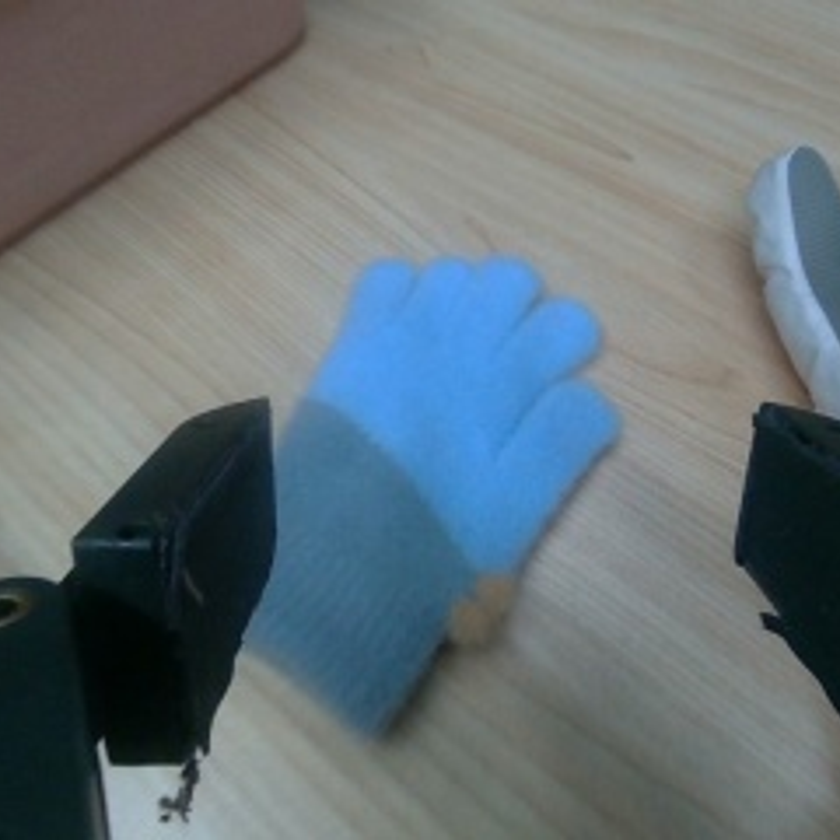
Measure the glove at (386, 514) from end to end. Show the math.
Physical span ≈ 12.7 cm
Endpoints: (286, 671), (538, 280)
Span in the image = √((538 − 286)² + (671 − 280)²) = 465 px
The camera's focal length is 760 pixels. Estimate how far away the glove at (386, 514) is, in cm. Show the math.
Distance from the camera = focal length × physical span ÷ span in the image = 760 × 12.7 ÷ 465 = 20.8 cm
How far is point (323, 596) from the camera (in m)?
0.170
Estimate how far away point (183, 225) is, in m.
0.255
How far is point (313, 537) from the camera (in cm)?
18.0
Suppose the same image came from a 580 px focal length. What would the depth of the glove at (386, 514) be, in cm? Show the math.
Distance from the camera = focal length × physical span ÷ span in the image = 580 × 12.7 ÷ 465 = 15.8 cm
